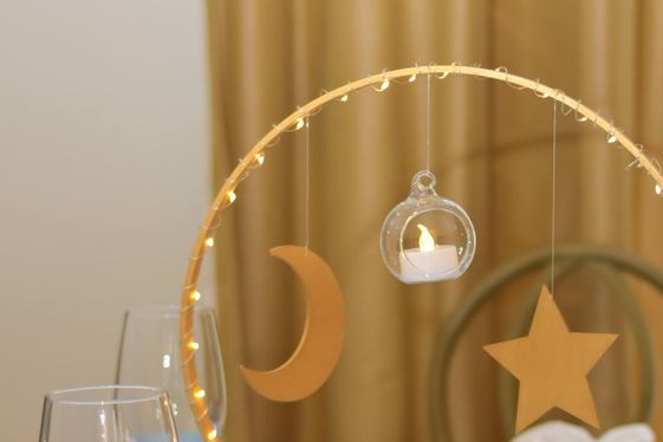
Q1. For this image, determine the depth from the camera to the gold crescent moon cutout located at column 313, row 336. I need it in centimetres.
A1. roughly 133.9 centimetres

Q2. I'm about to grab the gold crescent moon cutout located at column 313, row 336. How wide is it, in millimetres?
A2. roughly 61 millimetres

